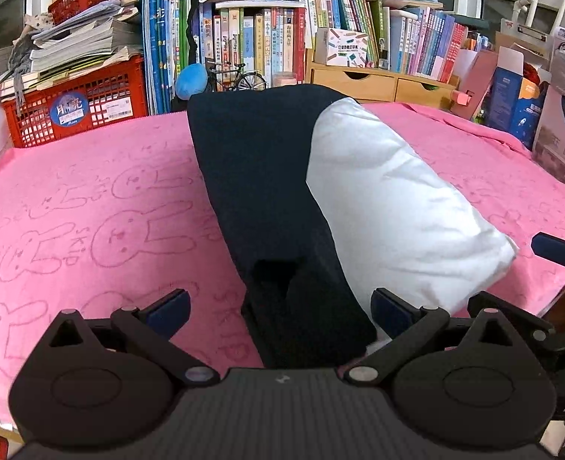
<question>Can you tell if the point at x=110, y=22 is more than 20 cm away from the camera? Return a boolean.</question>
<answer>true</answer>
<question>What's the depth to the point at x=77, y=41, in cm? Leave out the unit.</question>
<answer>31.2</answer>
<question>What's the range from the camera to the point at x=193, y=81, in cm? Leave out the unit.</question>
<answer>48.2</answer>
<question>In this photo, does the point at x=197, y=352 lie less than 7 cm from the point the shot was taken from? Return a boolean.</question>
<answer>false</answer>
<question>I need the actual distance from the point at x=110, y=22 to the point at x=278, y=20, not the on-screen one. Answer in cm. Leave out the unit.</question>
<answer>36.7</answer>
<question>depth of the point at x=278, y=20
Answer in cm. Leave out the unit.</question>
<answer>50.2</answer>
